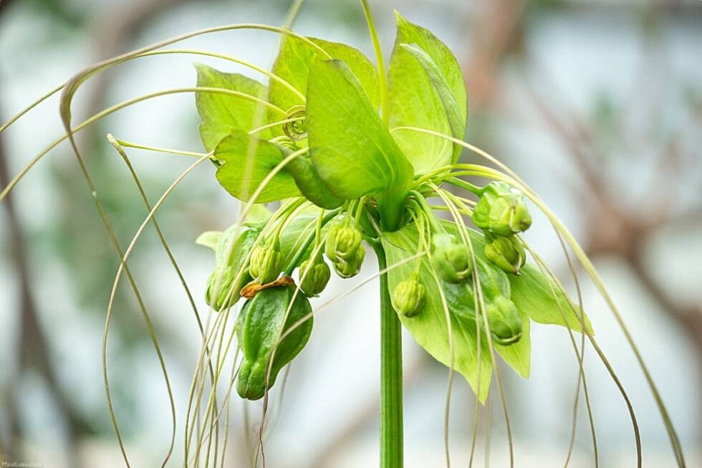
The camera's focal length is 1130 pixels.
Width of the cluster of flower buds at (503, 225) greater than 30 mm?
nope
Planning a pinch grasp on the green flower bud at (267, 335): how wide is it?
approximately 26 mm
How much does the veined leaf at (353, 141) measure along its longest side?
approximately 64 mm
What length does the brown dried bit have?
approximately 20 mm
